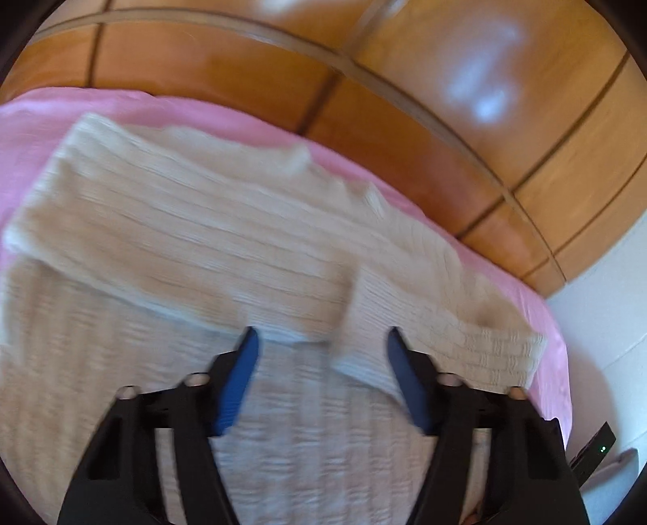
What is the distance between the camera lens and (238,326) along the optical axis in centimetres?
16.2

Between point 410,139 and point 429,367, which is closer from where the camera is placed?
point 429,367

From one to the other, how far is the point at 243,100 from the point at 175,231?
0.26 meters

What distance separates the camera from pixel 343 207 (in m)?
0.27

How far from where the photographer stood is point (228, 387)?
0.07 metres

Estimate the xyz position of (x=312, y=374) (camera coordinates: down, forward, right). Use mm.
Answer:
(78, 174, -9)

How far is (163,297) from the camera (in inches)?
5.47

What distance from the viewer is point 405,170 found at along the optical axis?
15.24 inches

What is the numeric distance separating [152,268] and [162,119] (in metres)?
0.21

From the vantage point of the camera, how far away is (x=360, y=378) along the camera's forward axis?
18.6 centimetres

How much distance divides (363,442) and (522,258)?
2.331 ft

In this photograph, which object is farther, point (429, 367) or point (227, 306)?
point (227, 306)

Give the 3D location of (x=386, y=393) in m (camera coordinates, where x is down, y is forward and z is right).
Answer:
(0.107, 0.193, 0.054)

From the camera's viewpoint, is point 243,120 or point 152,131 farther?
point 243,120

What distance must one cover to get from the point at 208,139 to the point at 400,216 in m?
0.26

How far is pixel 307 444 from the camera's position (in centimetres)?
14.2

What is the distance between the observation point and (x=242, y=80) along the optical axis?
0.26 m

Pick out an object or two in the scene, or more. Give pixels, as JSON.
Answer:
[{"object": "ribbed cuff", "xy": [364, 335]}, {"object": "cream cable-knit wool sweater", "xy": [170, 226]}, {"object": "white wall", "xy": [599, 331]}]
